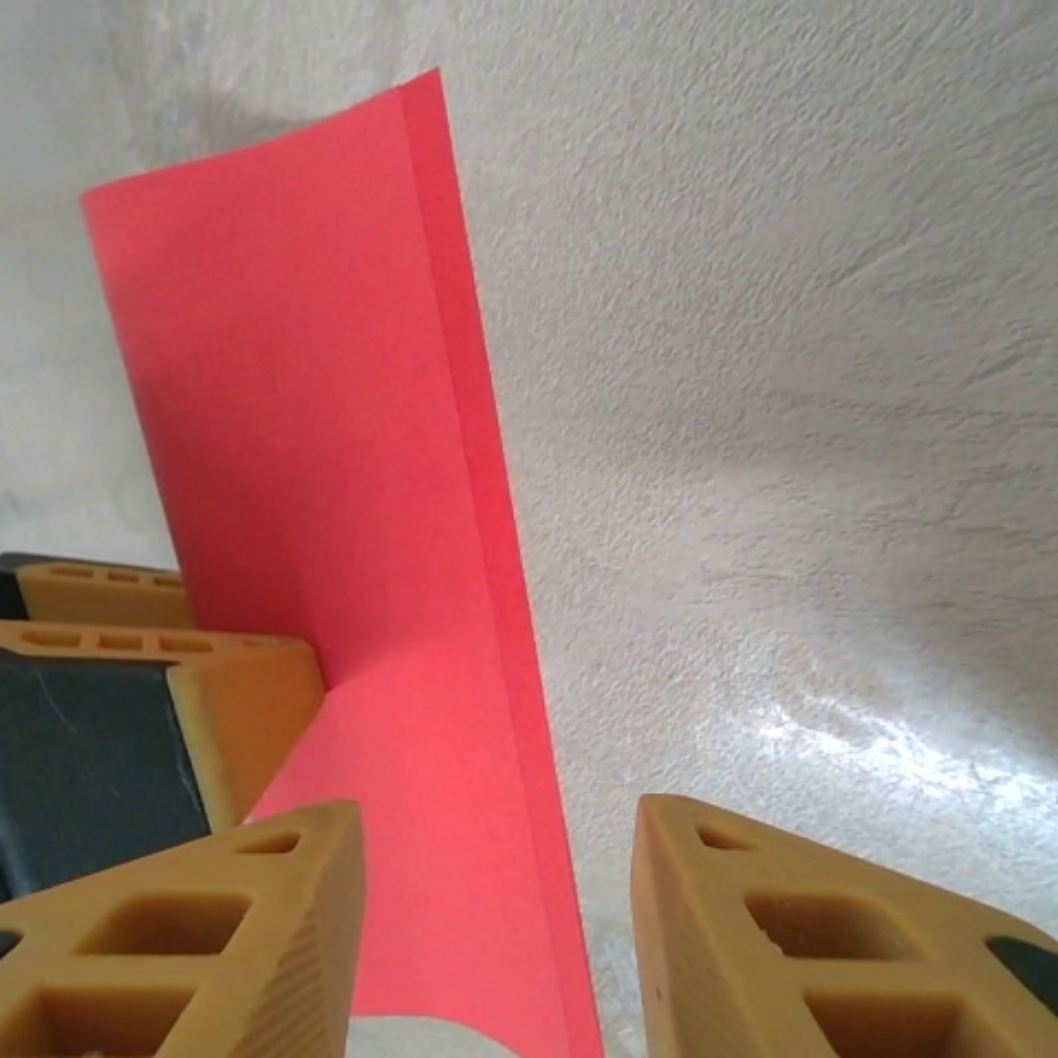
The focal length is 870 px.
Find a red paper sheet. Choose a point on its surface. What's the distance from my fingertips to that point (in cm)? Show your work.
Where the fingertips would meet: at (501, 836), depth ≈ 9.4 cm
Red paper sheet: at (292, 287), depth ≈ 16.2 cm
Ahead = object depth − fingertip depth = 16.2 − 9.4 = 6.8 cm
Right of the fingertips ≈ -3.9 cm
Down from the fingertips ≈ -7.8 cm
Total distance = √(ahead² + right² + down²) = √(6.8² + (-3.9)² + (-7.8)²) = 11.1 cm
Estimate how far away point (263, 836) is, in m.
0.08
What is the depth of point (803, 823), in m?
0.12
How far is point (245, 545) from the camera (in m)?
0.19
